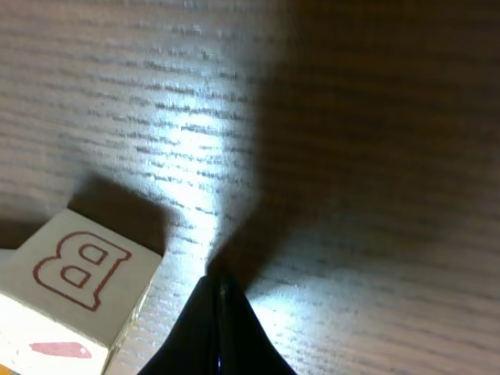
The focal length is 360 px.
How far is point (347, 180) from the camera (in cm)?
7.2
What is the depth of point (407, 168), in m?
0.07
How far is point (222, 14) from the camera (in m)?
0.06
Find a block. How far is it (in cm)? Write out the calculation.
Location: (62, 296)
Edge pixels: (1, 270), (124, 331)
Span in pixels = √((124 − 1)² + (331 − 270)²) = 137 px
Actual span ≈ 3.1 cm
Distance = focal length × actual span / span in pixels = 360 × 3.1 / 137 = 8.1 cm
